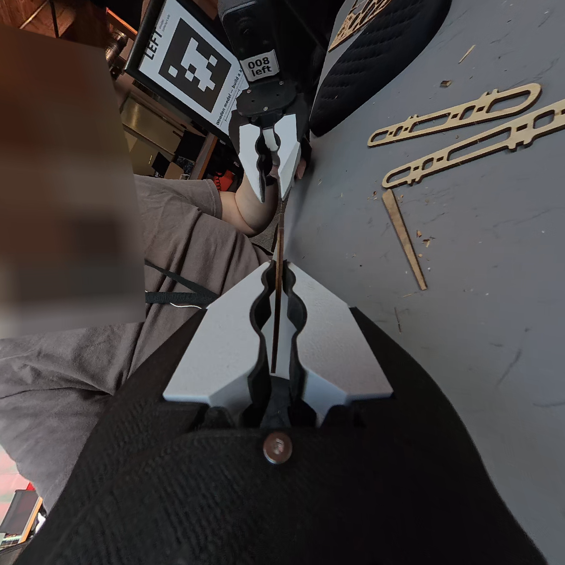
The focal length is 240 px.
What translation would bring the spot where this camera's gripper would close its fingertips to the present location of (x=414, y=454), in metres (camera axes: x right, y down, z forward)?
(0.029, 0.049, -0.104)

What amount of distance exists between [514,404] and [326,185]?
25.2 cm

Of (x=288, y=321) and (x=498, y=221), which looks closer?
(x=498, y=221)

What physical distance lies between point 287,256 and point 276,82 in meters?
0.20

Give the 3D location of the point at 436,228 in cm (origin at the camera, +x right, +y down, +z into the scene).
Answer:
(10.0, -3.5, 15.3)

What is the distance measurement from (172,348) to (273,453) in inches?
1.81

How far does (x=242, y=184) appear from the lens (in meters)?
0.47

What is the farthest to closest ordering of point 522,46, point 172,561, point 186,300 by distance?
1. point 186,300
2. point 522,46
3. point 172,561

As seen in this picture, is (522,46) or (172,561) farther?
(522,46)

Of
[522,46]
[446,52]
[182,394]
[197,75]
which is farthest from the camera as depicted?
[197,75]

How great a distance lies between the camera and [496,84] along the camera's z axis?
156 millimetres

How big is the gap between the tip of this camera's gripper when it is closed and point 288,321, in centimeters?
10.7

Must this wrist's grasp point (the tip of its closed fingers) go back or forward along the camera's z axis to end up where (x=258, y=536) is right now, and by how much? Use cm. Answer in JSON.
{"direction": "back", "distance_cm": 11.4}

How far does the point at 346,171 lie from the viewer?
26.0 centimetres

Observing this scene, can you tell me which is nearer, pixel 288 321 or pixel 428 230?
pixel 428 230

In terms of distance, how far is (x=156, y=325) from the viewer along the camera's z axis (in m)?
0.33

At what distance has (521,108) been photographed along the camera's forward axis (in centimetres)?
13.6

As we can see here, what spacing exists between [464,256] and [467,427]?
87 millimetres

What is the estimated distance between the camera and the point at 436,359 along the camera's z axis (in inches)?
4.98

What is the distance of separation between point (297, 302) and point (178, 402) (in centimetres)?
5.5

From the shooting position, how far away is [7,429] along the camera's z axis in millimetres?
278

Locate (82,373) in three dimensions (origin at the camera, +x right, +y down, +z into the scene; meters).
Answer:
(-0.256, 0.116, 0.303)

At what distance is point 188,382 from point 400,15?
0.39 m

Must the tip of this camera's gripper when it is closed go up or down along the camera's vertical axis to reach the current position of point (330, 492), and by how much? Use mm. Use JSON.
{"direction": "down", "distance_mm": 52}

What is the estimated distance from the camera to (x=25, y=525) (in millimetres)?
2539

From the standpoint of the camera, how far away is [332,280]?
214 mm

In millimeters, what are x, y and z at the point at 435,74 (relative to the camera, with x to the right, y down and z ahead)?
(132, -179, 205)
